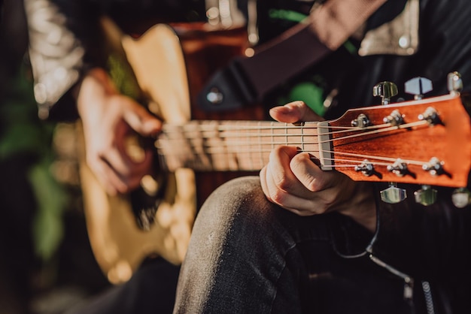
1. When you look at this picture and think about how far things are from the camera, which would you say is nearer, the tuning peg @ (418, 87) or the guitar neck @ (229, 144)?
Looks like the tuning peg.
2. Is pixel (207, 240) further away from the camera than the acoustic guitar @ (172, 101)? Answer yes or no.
no
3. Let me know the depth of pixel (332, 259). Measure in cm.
That's 78.4 cm.
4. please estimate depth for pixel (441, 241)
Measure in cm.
77.2 cm or so.
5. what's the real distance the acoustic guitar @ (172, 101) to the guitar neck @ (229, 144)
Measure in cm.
About 16.2 cm, straight-line.
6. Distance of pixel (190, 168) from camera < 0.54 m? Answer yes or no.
no
